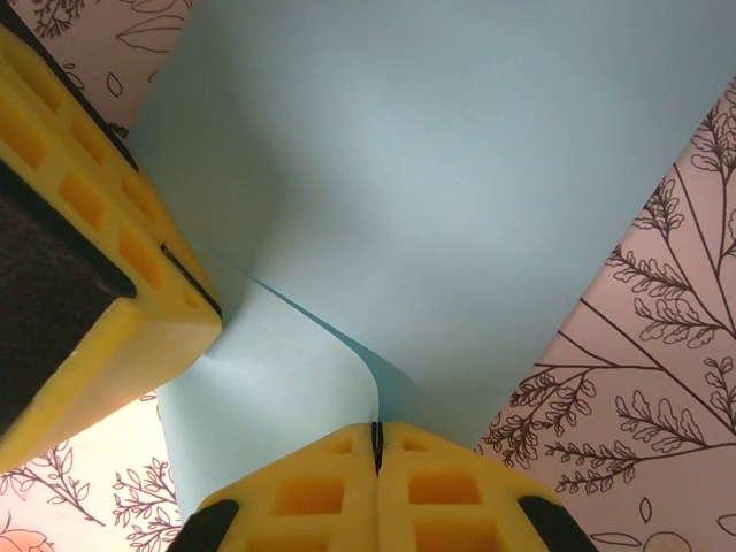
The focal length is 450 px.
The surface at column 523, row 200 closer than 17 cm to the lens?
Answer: Yes.
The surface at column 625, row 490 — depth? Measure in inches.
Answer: 3.5 in.
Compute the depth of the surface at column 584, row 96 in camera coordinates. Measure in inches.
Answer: 3.4 in.
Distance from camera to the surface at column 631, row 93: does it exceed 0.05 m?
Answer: Yes.
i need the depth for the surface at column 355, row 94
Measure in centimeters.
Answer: 9.3 cm.
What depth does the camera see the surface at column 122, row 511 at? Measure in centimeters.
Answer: 10.4 cm.
